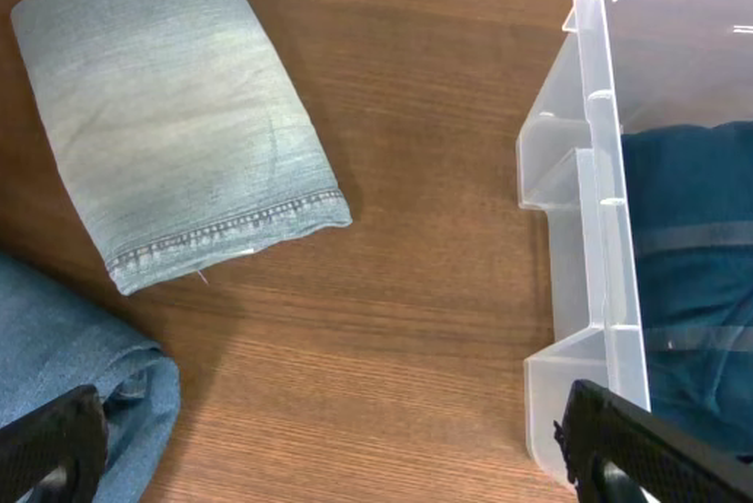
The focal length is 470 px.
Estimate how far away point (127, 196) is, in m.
0.28
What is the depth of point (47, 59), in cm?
30.4
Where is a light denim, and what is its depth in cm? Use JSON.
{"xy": [197, 174], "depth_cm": 29.3}
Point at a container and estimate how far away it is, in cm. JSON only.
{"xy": [682, 51], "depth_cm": 27.9}
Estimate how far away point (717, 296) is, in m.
0.24
